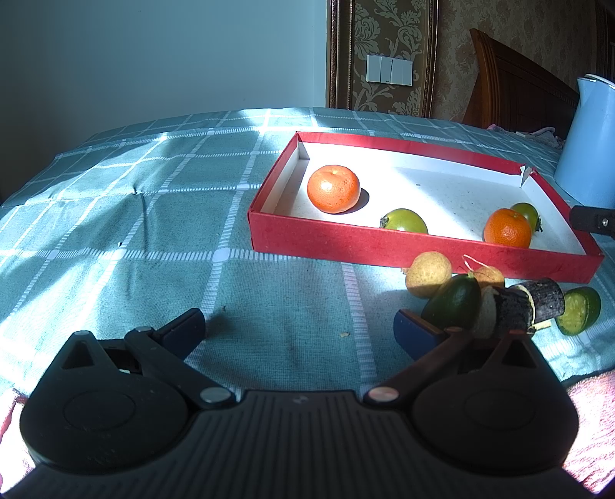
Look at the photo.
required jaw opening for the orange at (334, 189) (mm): 43
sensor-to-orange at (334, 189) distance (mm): 220
